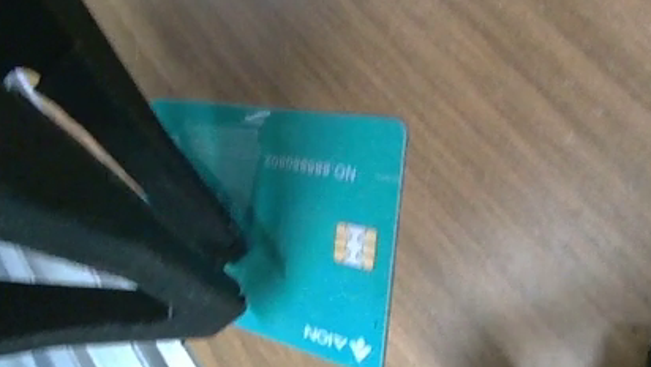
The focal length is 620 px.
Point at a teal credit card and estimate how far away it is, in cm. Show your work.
Position in the image: (308, 181)
Opposite edges: (262, 333), (280, 111)
Size in pixels = sqrt((280 - 262)^2 + (333 - 111)^2) = 223 px
Physical size: about 5.3 cm
Distance from the camera = focal length * physical size / size in pixels = 620 * 5.3 / 223 = 14.7 cm
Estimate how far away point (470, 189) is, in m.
0.12
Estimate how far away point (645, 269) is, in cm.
10.0
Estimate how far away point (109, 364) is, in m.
0.19
